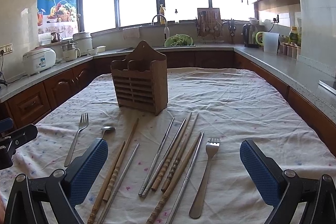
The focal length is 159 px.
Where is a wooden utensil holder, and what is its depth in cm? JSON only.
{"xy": [141, 84], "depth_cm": 39.0}
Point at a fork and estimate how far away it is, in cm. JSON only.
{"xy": [72, 150], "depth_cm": 27.2}
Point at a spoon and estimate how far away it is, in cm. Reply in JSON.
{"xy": [108, 129], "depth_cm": 34.2}
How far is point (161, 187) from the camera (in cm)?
20.3
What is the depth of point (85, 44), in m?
1.676
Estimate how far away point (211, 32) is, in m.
1.626
